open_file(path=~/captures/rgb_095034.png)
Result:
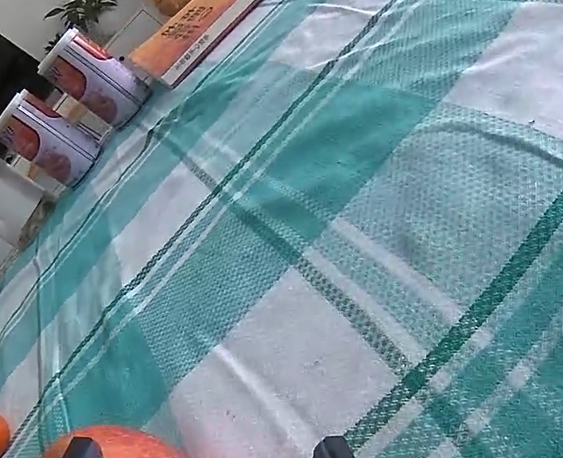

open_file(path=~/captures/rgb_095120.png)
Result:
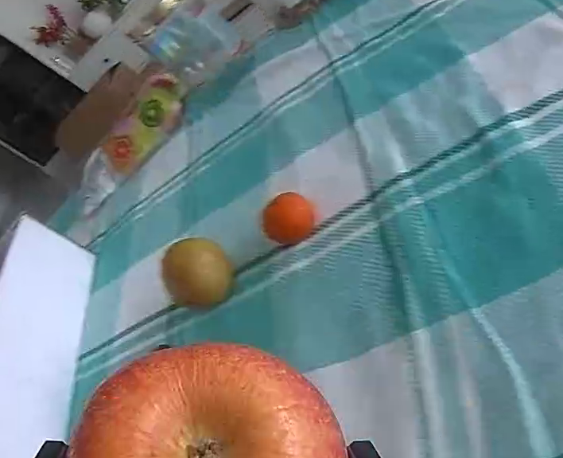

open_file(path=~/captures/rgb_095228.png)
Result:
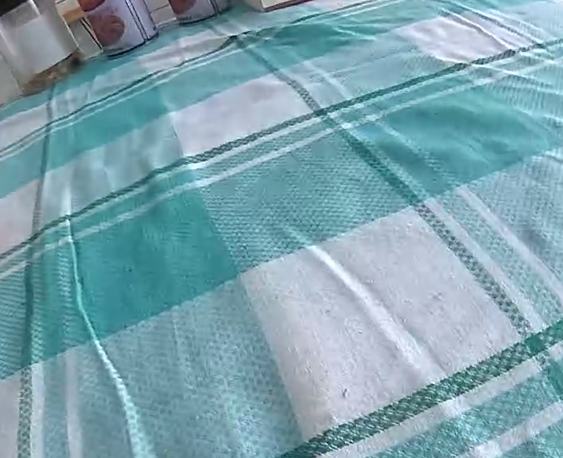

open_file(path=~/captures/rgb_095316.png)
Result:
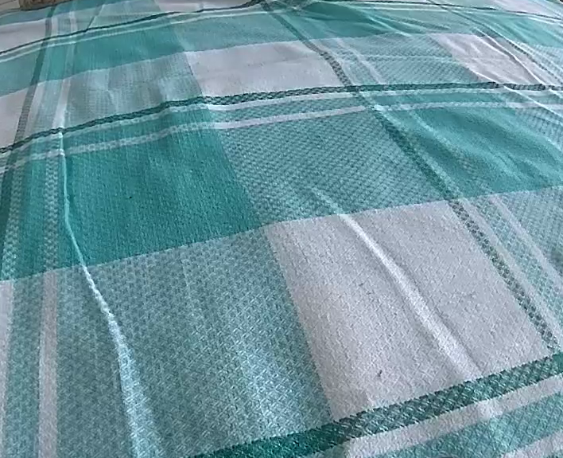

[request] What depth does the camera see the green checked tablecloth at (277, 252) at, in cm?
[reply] Around 16.3cm.
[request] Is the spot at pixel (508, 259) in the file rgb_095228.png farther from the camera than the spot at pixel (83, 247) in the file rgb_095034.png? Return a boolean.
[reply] False
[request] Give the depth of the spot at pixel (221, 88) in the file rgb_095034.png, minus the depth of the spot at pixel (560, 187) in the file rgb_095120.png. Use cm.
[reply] 15.9cm.
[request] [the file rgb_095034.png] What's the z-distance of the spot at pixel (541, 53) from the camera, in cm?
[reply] Around 17.3cm.
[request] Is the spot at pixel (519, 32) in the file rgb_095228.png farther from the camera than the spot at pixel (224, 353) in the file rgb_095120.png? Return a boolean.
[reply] True
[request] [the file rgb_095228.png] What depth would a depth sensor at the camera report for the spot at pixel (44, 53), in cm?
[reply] Around 46.6cm.
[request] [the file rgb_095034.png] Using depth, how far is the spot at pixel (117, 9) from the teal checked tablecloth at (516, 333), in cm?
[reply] Around 295.6cm.
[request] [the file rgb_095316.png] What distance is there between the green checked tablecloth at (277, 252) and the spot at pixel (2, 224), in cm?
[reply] Around 10.9cm.
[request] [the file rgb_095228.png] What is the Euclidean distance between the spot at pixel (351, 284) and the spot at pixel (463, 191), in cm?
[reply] Around 6.8cm.
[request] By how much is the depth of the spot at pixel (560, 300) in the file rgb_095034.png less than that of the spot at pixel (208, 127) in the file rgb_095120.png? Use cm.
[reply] 39.4cm.
